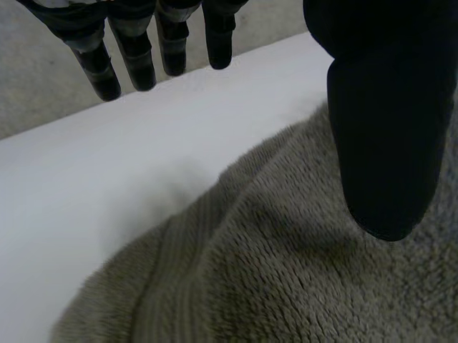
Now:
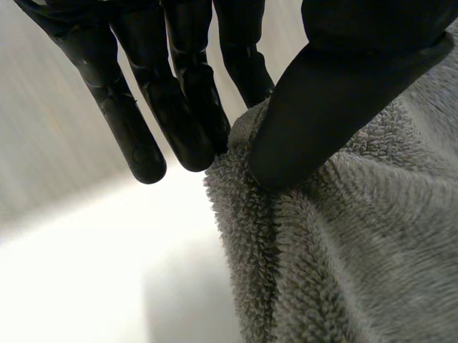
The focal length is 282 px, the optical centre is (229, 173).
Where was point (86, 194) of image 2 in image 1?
[10, 131]
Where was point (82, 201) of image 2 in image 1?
[6, 137]
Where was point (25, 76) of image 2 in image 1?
out of view
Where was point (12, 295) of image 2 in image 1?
out of view
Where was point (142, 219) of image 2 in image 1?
[71, 147]
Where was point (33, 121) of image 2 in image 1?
out of view
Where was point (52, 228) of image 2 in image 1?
out of view
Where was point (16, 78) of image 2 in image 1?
out of view
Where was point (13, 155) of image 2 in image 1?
out of view
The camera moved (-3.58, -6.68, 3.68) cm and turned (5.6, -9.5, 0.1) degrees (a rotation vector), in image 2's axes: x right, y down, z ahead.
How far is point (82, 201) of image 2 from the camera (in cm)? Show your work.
Match in image 1: (6, 137)
Lens distortion: small
Without the rotation = (6, 137) rotated by (-5.6, 9.5, -0.1) degrees = (75, 167)
Parallax in y = 167 - 201 = -34 px
Pixels from centre = 167 - 173 = -6 px
Depth = (focal length * move down - pixels from centre * move ahead) / parallax = (282 * (-6.68) - (-6) * 3.68) / (-34) = (-1883.76 - (-22.08)) / (-34) = -1861.68 / (-34) = 54.8 cm
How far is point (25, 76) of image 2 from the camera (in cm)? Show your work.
Match in image 1: out of view, so can't triangulate
Depth: about 45.5 cm
